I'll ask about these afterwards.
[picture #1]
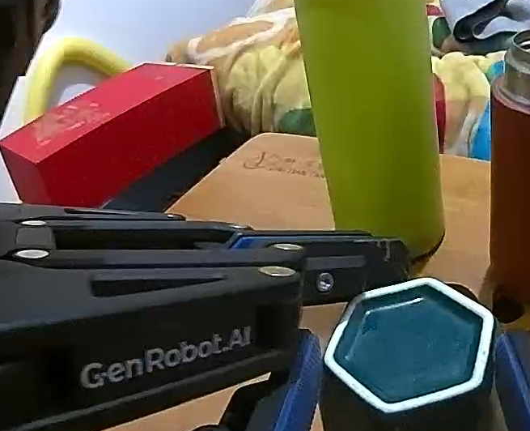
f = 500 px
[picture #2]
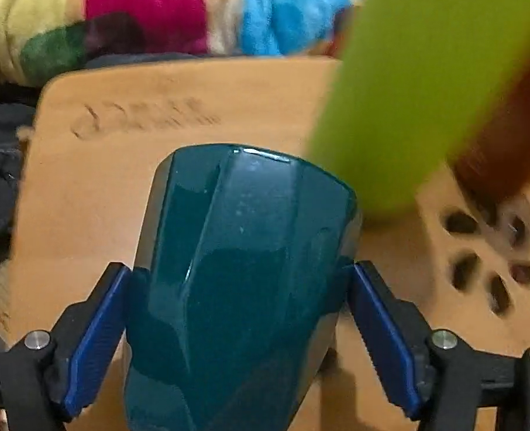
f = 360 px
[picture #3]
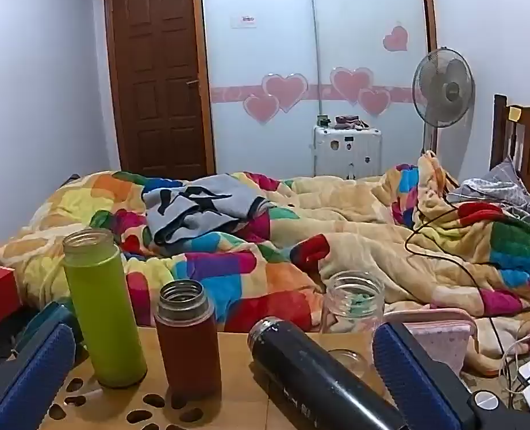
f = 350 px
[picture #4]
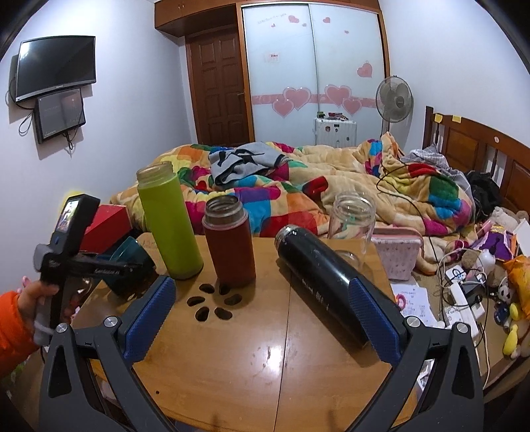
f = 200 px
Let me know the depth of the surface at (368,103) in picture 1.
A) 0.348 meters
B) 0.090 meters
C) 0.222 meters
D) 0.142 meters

C

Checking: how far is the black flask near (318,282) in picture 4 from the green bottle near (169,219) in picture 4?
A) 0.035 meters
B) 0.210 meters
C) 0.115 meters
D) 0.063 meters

B

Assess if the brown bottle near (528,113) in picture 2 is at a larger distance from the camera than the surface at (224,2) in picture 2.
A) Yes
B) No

B

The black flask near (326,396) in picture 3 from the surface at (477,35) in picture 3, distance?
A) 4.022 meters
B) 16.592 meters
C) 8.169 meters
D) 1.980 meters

D

